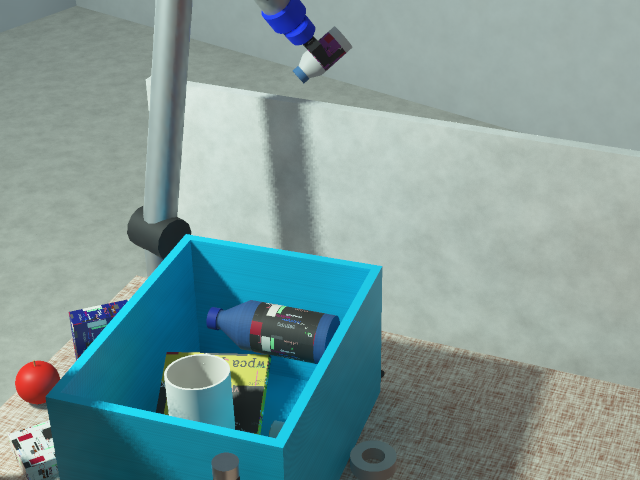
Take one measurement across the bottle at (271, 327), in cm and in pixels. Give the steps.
Real span ≈ 6.6 cm
Edges: (267, 353), (276, 304)
Span in pixels = √((276 − 267)² + (353 − 304)²) = 50 px
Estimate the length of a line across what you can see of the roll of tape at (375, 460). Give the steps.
Real span ≈ 6.2 cm
Edges: (350, 460), (396, 460)
Span in pixels = 396 − 350 = 46 px
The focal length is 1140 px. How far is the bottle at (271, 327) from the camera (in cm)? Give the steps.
Depth = focal length × real span / span in pixels = 1140 × 6.6 / 50 = 150.5 cm
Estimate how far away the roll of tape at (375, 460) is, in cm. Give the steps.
Depth = focal length × real span / span in pixels = 1140 × 6.2 / 46 = 153.7 cm
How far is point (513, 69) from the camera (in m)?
4.34
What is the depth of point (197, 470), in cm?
132.2
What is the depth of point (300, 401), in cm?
133.0
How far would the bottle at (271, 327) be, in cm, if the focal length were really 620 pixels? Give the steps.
Depth = focal length × real span / span in pixels = 620 × 6.6 / 50 = 81.8 cm
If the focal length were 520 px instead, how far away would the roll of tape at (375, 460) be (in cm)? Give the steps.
Depth = focal length × real span / span in pixels = 520 × 6.2 / 46 = 70.1 cm
